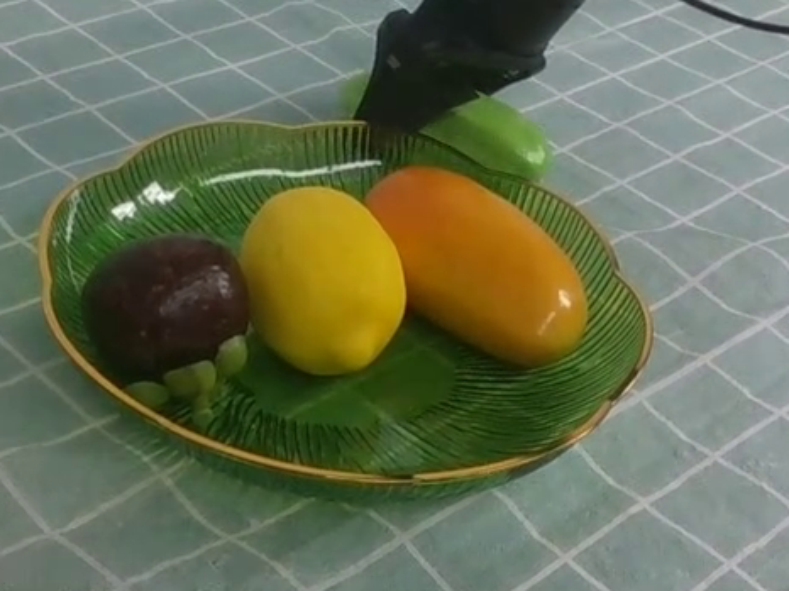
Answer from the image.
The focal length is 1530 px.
Need to know how long the mango at x=486, y=270 is before moving on. Report lengths in cm. -> It comes to about 10.4 centimetres.
How far should the jaws open to grab the mango at x=486, y=270? Report lengths in cm. -> 5.8 centimetres wide.
i need the depth for the mango at x=486, y=270
Report lengths in cm. -> 60.3 centimetres, roughly.
